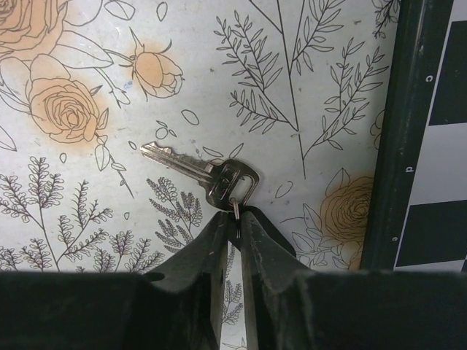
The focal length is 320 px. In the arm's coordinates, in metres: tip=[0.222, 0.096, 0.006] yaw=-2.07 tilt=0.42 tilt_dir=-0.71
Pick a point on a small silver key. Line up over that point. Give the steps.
Small silver key: pixel (217, 178)
Going straight down, the gripper lands at: (233, 215)
Gap right in the image ≈ -0.006 m
Gap up in the image ≈ 0.019 m
Image right, in the arm's axes = (cos(yaw), sin(yaw)) = (cos(-2.07), sin(-2.07)) = (-0.479, -0.878)
Image up, in the arm's axes = (-sin(yaw), cos(yaw)) = (0.878, -0.479)
Move = gap right × image right + gap up × image up = -0.006 × (-0.479, -0.878) + 0.019 × (0.878, -0.479) = (0.020, -0.004) m
Target = tip + move = (0.222, 0.096) + (0.020, -0.004) = (0.242, 0.092) m
Distance to move = √(0.020² + (-0.004)²) = 0.02040 m
Lined up before the move (within 0.02 m)? 0.02040 ≥ 0.02, so no
